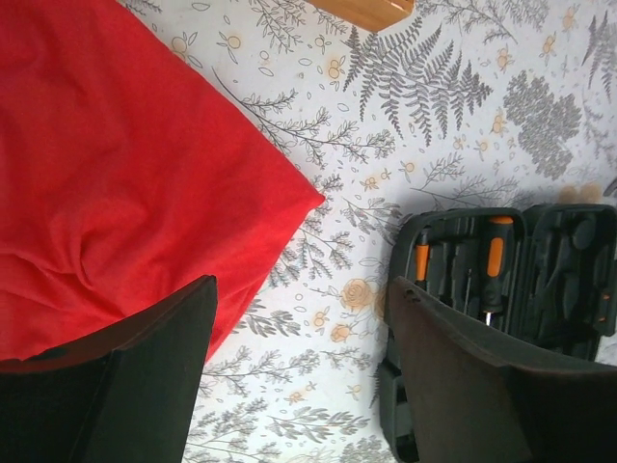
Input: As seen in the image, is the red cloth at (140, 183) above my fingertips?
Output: Yes.
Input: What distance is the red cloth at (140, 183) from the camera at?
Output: ~22.6 cm.
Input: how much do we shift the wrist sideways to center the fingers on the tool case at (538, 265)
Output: 24.7 cm to the right.
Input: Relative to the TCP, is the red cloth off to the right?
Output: No.
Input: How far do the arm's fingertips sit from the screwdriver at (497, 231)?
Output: ~26.8 cm.
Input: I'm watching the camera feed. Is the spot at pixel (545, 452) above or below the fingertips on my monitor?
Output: Below.
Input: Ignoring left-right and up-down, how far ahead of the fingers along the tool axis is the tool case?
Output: ~14.8 cm.
